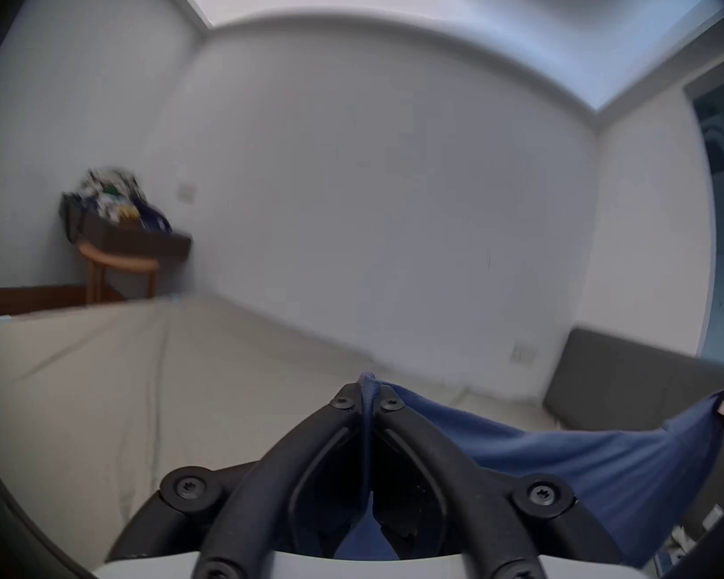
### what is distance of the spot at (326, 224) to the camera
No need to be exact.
approx. 4 ft

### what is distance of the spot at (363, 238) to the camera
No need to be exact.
approx. 4 ft

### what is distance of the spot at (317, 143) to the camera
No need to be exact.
approx. 4 ft

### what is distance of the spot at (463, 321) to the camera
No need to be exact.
approx. 4 ft

